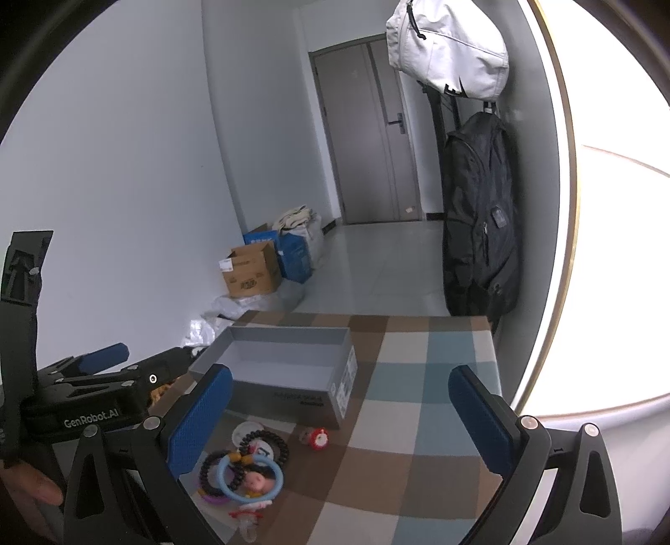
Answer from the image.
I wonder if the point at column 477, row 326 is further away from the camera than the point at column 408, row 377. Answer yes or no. yes
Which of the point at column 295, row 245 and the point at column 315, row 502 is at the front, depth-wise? the point at column 315, row 502
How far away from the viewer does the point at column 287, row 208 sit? about 1.87 metres
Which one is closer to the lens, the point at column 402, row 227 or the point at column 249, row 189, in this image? the point at column 249, row 189
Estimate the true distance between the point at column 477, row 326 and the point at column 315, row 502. about 0.30 metres
